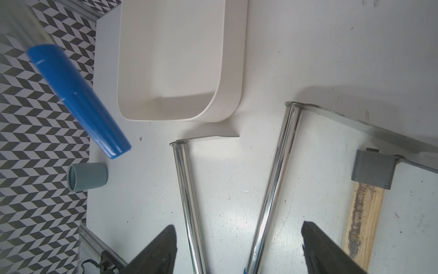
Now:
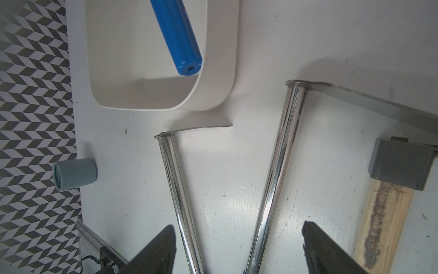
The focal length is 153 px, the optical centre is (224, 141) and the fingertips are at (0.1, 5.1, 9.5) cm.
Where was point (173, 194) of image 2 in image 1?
[182, 196]
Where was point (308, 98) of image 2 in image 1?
[303, 116]
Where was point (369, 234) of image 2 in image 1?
[352, 227]
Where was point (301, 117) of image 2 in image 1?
[296, 131]
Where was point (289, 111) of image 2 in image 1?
[287, 126]
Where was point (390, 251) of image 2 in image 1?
[369, 242]
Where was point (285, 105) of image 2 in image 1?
[284, 122]
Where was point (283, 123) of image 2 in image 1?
[282, 137]
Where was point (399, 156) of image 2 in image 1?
[371, 162]
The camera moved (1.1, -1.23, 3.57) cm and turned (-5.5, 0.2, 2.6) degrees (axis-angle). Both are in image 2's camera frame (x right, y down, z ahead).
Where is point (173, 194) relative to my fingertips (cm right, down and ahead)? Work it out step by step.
In image 1: (182, 196)
Lens distortion: small
Corrected for the turn = (182, 196) rotated by (5.5, -0.2, -2.6) degrees = (185, 182)
Disparity in x = 185 − 173 = 12 px
Pixels from centre = 185 − 224 = -39 px
Depth = (focal length × move right − pixels from centre × move ahead) / disparity = (153 × 1.1 − (-39) × 3.57) / 12 = (168.3 − (-139.23)) / 12 = 307.53 / 12 = 25.6 cm
Right of the camera ≈ -8.6 cm
Down from the camera ≈ 8.3 cm
From the fingertips = (right, down, depth) − fingertips = (-8.6, 8.3, 25.6) − (0.1, 5.1, 9.5) = (-8.7, 3.2, 16.1) cm
Between the fingers? no
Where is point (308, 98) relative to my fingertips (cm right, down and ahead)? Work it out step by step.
In image 1: (303, 116)
Lens distortion: small
Corrected for the turn = (303, 116) rotated by (5.5, -0.2, -2.6) degrees = (302, 97)
Disparity in x = 302 − 308 = -6 px, too small to triangulate
Depth by eye ≈ 16.7 cm
Right of the camera ≈ 9.2 cm
Down from the camera ≈ -4.3 cm
From the fingertips = (right, down, depth) − fingertips = (9.2, -4.3, 16.7) − (0.1, 5.1, 9.5) = (9.1, -9.4, 7.2) cm
Between the fingers? no
